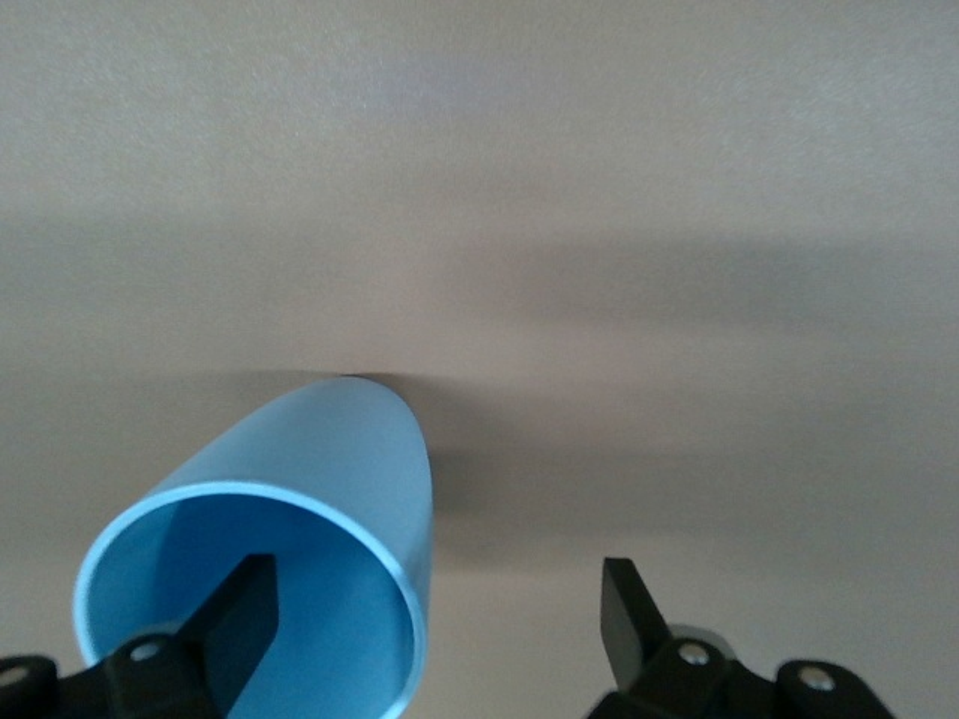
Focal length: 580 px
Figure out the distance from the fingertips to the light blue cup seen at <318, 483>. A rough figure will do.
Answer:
about 0.06 m
